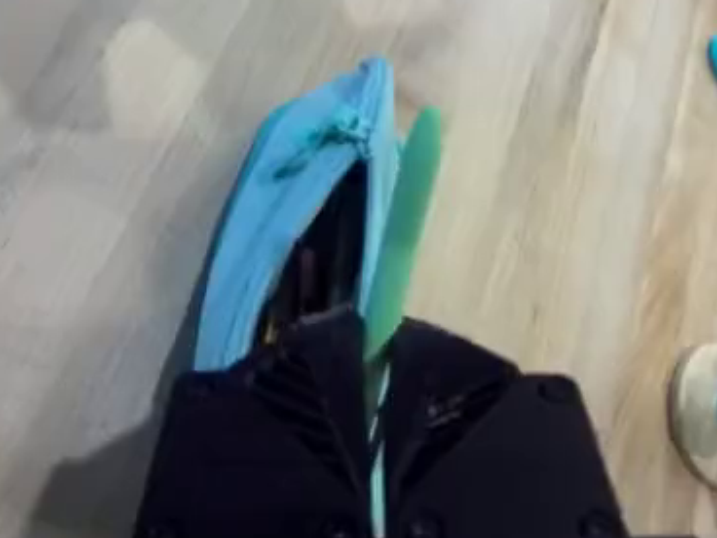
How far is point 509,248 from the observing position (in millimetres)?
443

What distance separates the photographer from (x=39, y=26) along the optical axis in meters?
0.330

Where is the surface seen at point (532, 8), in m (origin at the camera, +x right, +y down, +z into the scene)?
(0.123, -0.184, 0.504)

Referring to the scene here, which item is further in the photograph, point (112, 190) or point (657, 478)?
point (657, 478)

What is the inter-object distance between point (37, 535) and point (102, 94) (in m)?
0.196

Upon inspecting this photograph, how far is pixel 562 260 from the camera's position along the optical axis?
46.4 centimetres

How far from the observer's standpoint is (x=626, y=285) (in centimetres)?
49.0

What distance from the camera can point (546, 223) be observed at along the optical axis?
464 millimetres

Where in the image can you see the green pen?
(402, 232)

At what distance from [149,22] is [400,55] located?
15.0 cm

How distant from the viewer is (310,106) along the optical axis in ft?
1.123

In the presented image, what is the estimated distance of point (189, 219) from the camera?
0.345 m

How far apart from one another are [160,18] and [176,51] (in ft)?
0.059

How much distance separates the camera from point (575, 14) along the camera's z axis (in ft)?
1.725

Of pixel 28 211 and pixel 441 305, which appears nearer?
pixel 28 211

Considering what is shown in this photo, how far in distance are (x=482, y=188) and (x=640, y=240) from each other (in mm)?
144

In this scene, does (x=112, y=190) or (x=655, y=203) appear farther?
(x=655, y=203)

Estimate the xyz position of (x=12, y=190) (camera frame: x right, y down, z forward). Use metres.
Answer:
(-0.148, -0.034, 0.309)
